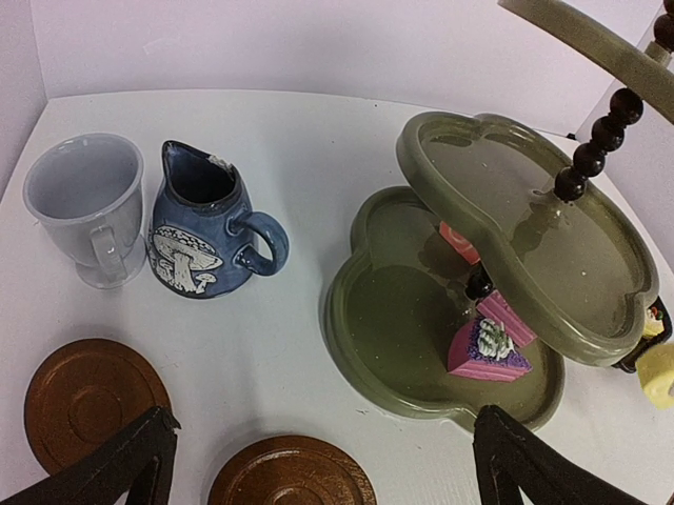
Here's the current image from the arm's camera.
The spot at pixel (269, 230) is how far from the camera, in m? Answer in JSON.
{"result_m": 0.226}
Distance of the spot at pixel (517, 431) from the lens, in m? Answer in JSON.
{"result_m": 0.073}
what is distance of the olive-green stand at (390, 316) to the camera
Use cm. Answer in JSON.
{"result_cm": 29.7}
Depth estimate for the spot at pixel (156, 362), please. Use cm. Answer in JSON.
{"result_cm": 22.8}
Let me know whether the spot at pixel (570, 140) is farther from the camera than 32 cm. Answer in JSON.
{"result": true}
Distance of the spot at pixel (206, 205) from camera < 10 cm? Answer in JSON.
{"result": false}
